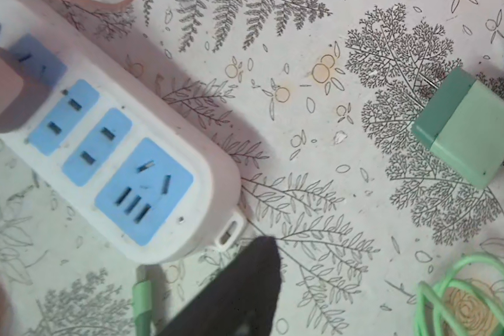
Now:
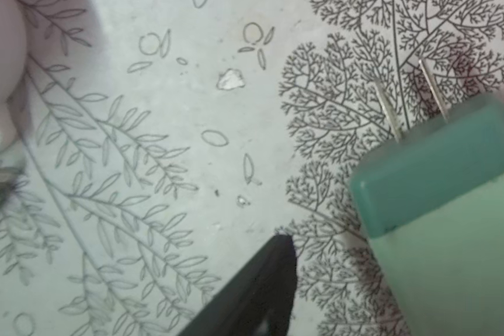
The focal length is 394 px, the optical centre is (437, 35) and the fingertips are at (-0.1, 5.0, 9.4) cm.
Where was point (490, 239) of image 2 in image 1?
[477, 117]
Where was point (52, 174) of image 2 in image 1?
[270, 232]
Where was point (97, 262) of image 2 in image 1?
[308, 266]
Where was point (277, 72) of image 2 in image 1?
[359, 122]
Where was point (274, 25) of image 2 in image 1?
[349, 101]
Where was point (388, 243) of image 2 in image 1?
[438, 142]
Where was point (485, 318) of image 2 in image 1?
[491, 150]
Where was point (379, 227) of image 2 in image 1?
[431, 138]
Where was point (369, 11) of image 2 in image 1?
[388, 73]
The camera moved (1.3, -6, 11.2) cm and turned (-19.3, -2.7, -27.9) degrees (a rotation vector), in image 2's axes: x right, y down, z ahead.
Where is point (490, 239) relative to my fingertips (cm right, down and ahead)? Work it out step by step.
In image 1: (477, 117)
Lens distortion: small
With the camera's turn undone = (477, 117) rotated by (19.3, 2.7, 27.9) degrees = (483, 2)
Parallax in y = 2 − 239 = -237 px
Pixels from centre = 2 − 35 = -33 px
Depth = (focal length × move down − pixels from centre × move ahead) / parallax = (394 × (-6) − (-33) × 11.2) / (-237) = (-2364 − (-369.6)) / (-237) = -1994.4 / (-237) = 8.4 cm
Right of the camera ≈ 1.1 cm
Down from the camera ≈ 4.1 cm
From the fingertips = (right, down, depth) − fingertips = (1.1, 4.1, 8.4) − (-0.1, 5.0, 9.4) = (1.2, -0.9, -1.0) cm
Is that point where the fingertips would close? maybe
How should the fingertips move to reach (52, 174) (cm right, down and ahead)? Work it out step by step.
In image 1: (270, 232)
Lens distortion: small
With the camera's turn undone = (270, 232) rotated by (19.3, 2.7, 27.9) degrees = (265, 3)
Parallax in x = 265 − 52 = 213 px
Pixels from centre = 265 − 437 = -172 px
Depth = (focal length × move right − pixels from centre × move ahead) / parallax = (394 × 1.3 − (-172) × 11.2) / 213 = (512.2 − (-1926.4)) / 213 = 2438.6 / 213 = 11.4 cm
Right of the camera ≈ -11.2 cm
Down from the camera ≈ 3.8 cm
From the fingertips = (right, down, depth) − fingertips = (-11.2, 3.8, 11.4) − (-0.1, 5.0, 9.4) = (-11.1, -1.2, 2.0) cm
Is that point where the fingertips would close? no
